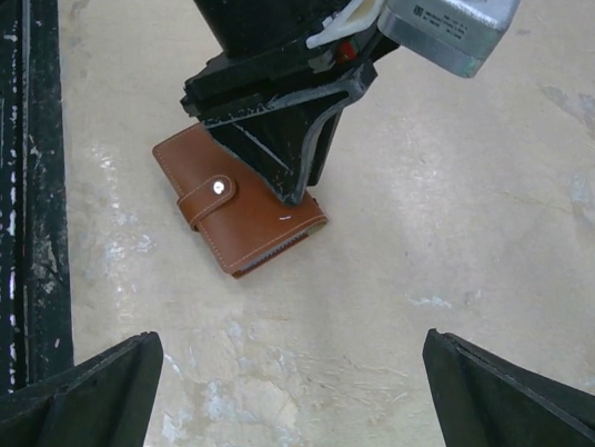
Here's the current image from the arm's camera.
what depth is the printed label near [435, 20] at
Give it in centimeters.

17.0cm or so.

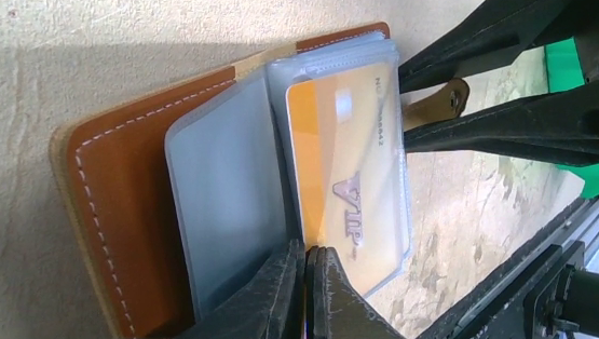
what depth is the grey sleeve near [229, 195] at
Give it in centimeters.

12.3cm or so.

